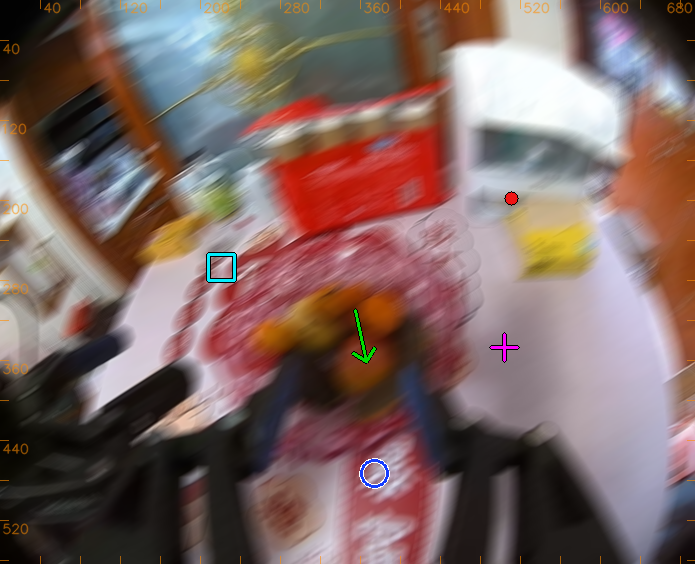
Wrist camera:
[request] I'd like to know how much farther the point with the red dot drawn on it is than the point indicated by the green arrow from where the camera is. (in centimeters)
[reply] 8.5
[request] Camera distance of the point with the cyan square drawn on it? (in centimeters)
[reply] 48.8
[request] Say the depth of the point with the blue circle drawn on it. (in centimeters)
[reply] 24.2
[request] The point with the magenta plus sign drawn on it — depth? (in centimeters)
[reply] 28.5
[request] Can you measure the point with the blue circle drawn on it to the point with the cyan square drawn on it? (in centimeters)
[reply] 45.3
